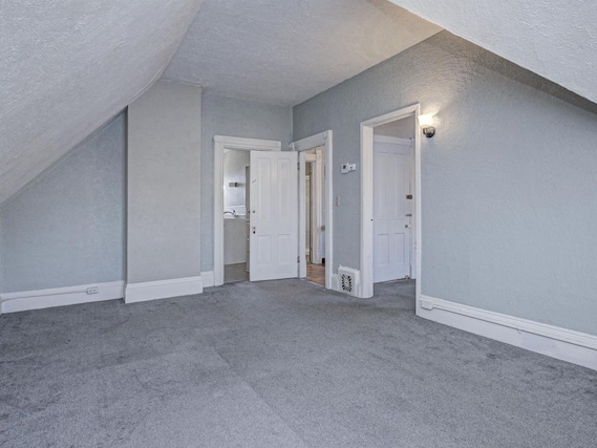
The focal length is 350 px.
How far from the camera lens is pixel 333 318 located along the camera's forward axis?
11.4 feet

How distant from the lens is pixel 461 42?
309cm

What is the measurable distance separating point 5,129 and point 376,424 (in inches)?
91.5

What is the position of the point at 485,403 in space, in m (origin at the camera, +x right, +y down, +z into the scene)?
(1.03, 0.99, 1.93)

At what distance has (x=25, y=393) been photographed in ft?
6.62

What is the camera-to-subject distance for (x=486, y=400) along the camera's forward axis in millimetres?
1965

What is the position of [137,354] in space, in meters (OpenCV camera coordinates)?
(-1.22, 0.99, 2.61)

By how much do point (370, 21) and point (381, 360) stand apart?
9.16 feet

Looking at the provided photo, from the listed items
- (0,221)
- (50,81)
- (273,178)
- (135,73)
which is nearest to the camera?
(50,81)

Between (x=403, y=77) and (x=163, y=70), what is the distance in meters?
2.66

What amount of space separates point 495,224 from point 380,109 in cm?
182

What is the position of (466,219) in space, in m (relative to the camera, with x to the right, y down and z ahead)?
(1.50, -0.04, 3.13)

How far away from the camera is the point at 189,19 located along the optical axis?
2844 mm

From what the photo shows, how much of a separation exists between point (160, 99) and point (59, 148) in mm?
1606

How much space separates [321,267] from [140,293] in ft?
11.7

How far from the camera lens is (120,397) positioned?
78.3 inches

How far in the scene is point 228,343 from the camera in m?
2.82

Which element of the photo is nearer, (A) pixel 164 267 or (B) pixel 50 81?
(B) pixel 50 81

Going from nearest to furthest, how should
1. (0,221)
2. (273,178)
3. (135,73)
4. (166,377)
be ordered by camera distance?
(166,377) → (135,73) → (0,221) → (273,178)

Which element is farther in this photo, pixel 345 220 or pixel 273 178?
pixel 273 178

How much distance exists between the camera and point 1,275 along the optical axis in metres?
3.74

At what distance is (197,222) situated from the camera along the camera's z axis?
4536 millimetres

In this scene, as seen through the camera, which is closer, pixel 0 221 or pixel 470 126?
pixel 470 126
